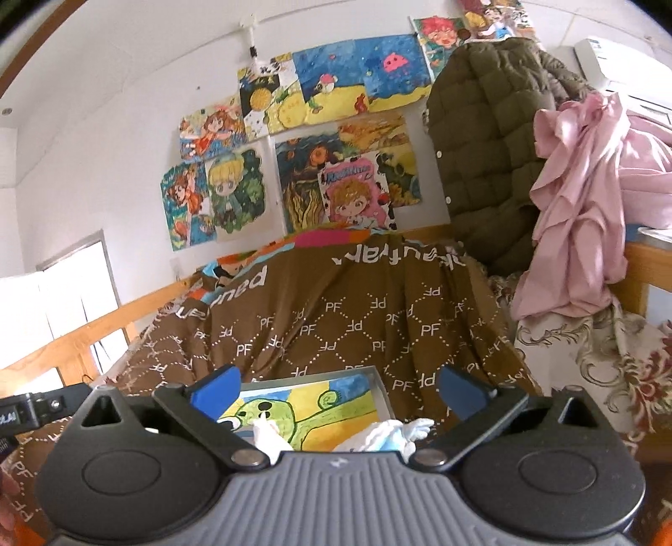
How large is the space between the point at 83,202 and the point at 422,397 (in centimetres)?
194.2

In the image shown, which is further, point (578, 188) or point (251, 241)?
point (251, 241)

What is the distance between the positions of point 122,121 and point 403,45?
1431 millimetres

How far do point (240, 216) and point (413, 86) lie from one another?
88.0cm

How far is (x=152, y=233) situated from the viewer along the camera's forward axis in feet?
4.201

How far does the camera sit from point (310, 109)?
3.538 feet

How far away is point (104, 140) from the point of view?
119.1 centimetres

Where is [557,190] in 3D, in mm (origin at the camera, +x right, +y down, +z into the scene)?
(412, -193, 461)

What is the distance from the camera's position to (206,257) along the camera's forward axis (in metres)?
1.276

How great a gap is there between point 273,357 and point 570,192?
2.051 feet

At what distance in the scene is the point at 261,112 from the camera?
109.6 cm

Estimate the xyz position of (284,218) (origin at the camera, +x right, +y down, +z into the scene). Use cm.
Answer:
(-21.9, -29.4, 119.7)

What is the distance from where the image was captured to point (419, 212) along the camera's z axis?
44.72 inches

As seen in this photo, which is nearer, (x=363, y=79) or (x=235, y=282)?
(x=235, y=282)

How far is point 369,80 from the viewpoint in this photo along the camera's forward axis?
1.023 metres

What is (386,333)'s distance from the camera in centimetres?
59.5

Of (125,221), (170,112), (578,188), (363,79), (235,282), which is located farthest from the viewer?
(125,221)

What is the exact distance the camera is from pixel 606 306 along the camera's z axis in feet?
1.103

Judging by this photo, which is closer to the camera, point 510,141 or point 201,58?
point 510,141

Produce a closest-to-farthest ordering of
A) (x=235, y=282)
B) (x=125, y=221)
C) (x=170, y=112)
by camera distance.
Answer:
(x=235, y=282), (x=170, y=112), (x=125, y=221)

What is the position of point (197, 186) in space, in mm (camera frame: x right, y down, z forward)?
(-619, -461, 1202)

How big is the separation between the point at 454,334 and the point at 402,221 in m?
0.705

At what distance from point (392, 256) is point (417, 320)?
241mm
